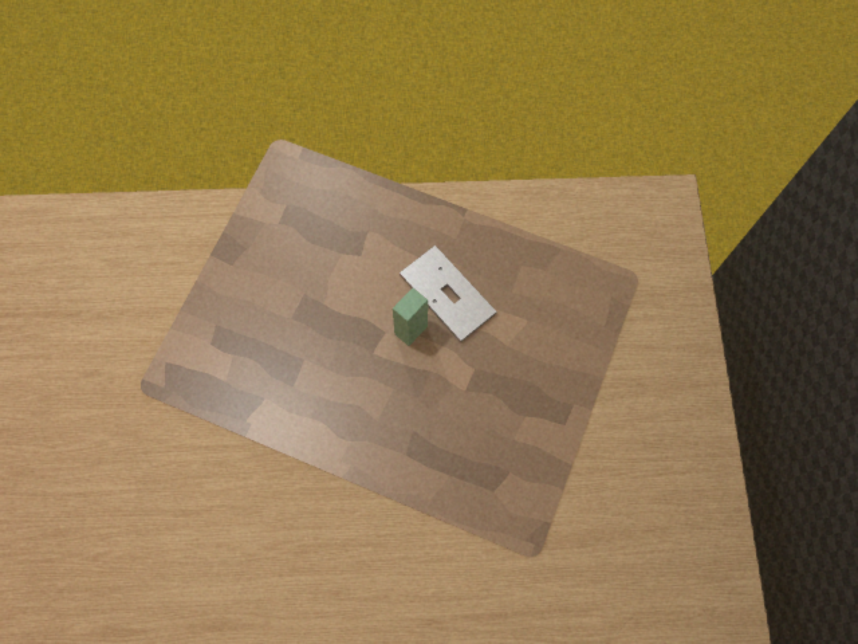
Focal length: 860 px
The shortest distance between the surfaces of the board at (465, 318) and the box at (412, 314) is 1.8 cm.
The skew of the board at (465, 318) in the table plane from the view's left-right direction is 50 deg.
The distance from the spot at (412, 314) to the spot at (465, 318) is 11.6 cm.
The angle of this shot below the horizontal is 70 deg.
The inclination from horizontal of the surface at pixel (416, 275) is 1 deg.
